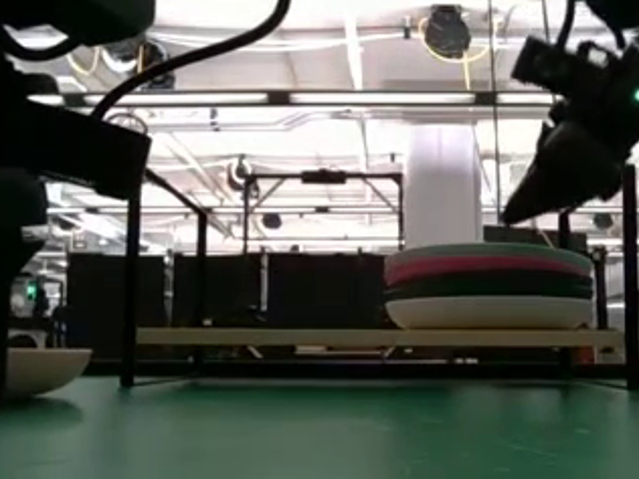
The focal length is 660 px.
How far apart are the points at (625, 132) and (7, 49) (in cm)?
38.4
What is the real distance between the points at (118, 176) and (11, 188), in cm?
8.4
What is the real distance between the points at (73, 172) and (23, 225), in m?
0.077
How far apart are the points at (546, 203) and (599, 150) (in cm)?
8.5
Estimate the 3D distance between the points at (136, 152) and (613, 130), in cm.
32.6
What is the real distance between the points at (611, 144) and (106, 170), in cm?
34.3
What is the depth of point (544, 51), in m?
0.449
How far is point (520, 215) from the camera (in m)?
0.516
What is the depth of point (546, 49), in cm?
44.8
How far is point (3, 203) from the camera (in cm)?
22.5
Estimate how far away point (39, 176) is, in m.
0.234
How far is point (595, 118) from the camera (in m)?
0.471
